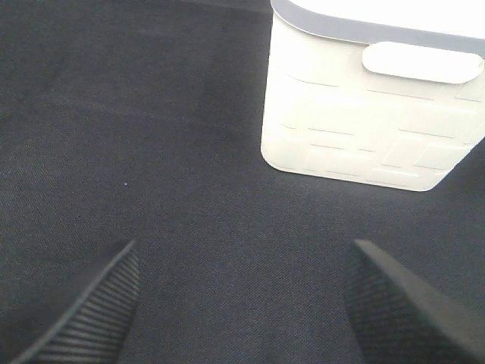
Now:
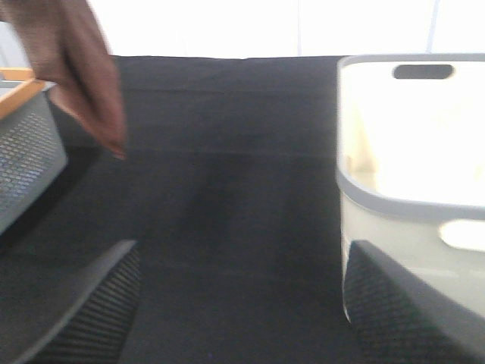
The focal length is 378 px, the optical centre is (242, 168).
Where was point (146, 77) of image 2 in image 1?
out of view
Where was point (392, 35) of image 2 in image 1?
out of view
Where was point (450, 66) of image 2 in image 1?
out of view
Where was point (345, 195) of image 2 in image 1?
[274, 11]
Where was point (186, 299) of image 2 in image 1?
[100, 135]
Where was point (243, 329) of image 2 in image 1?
[161, 164]
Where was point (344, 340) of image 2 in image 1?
[257, 176]
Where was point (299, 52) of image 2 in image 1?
out of view
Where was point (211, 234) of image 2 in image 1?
[130, 77]
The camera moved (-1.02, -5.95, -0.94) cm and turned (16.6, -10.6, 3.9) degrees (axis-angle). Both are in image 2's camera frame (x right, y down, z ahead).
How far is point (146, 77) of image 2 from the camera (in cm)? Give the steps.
Same point in image 1: out of view, so can't triangulate
Depth ~ 118.3 cm
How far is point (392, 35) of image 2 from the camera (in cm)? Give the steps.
Same point in image 1: out of view, so can't triangulate
Depth ~ 119.2 cm
